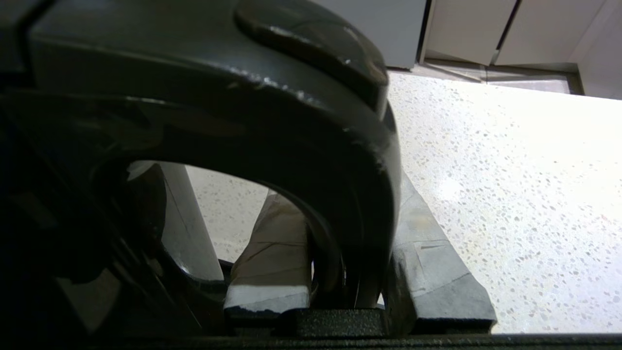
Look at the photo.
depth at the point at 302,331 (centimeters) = 6.2
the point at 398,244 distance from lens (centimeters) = 7.9
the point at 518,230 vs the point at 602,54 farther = point at 602,54
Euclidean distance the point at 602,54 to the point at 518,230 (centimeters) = 144.7
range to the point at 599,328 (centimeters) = 22.1
